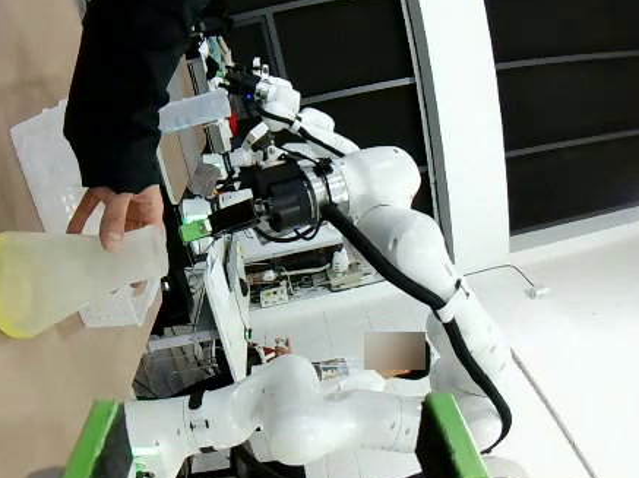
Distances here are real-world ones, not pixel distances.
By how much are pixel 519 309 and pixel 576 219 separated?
1.58 meters

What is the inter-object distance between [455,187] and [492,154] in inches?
18.71

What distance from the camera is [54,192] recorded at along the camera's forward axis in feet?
1.76

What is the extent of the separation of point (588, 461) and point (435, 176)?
3012 millimetres

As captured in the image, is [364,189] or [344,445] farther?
[344,445]

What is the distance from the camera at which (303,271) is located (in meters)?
4.93

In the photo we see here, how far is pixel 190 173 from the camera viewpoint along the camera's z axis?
2.22 metres

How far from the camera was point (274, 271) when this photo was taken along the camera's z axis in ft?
14.53

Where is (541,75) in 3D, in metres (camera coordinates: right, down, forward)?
(2.141, -1.567, 4.613)

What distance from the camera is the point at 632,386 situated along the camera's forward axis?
3.21m

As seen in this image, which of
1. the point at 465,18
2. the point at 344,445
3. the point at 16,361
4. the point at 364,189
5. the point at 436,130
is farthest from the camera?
the point at 436,130

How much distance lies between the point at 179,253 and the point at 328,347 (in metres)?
2.62

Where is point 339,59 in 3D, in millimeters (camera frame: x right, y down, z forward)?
(197, -1576, 4470)

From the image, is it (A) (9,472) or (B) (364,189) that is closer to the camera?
(A) (9,472)

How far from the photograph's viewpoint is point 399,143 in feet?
16.24

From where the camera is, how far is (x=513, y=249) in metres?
5.23

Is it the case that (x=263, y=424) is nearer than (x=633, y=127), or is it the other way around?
(x=263, y=424)

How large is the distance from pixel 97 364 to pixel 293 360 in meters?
0.43

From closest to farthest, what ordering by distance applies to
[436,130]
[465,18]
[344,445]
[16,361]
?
1. [16,361]
2. [344,445]
3. [465,18]
4. [436,130]

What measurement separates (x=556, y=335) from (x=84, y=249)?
419.0 cm

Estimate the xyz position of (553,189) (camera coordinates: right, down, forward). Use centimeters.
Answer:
(242.5, -52.6, 511.3)

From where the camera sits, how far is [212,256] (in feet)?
6.91

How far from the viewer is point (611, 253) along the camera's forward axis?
4.84 m
